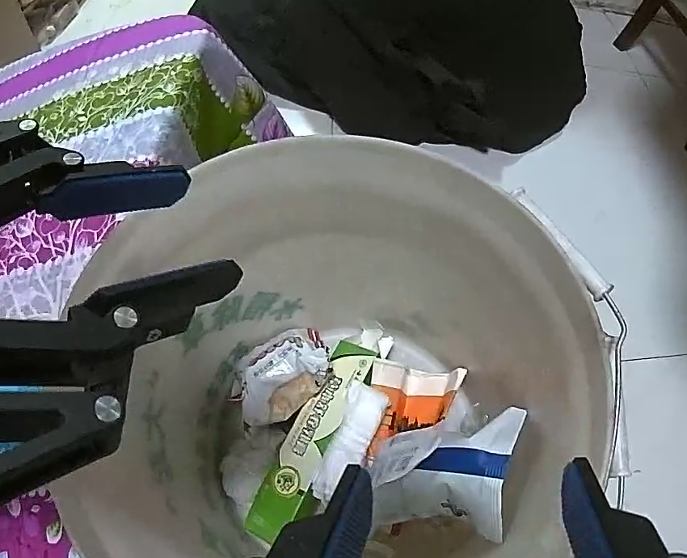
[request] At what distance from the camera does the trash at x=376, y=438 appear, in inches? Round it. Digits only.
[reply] 13
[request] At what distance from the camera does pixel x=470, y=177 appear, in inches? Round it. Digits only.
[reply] 8
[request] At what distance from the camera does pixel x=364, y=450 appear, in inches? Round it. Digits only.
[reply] 13
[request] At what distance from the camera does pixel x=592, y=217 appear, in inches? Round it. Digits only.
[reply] 34
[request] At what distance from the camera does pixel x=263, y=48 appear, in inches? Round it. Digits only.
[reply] 40
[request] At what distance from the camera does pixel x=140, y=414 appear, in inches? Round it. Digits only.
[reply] 10
